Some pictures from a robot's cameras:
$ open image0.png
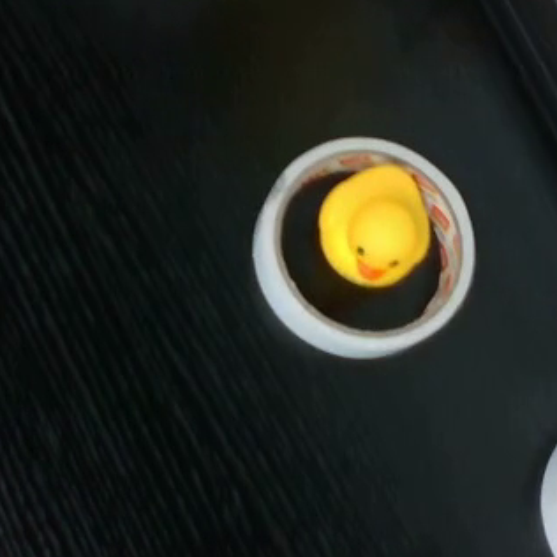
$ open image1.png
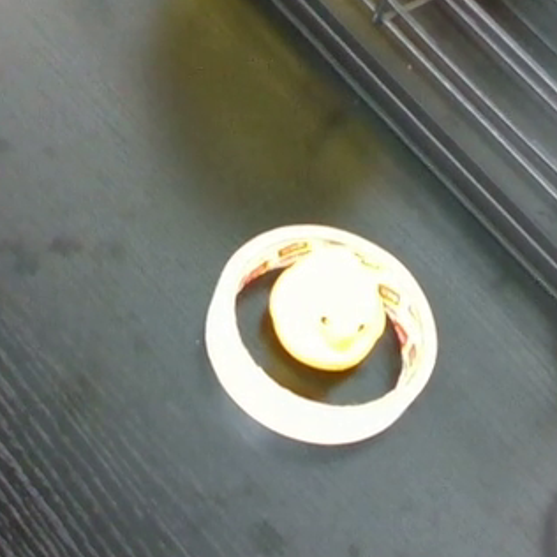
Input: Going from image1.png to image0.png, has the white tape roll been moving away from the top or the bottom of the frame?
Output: the bottom
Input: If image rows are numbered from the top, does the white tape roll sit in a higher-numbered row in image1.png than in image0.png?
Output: yes
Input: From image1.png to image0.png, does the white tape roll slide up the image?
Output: yes
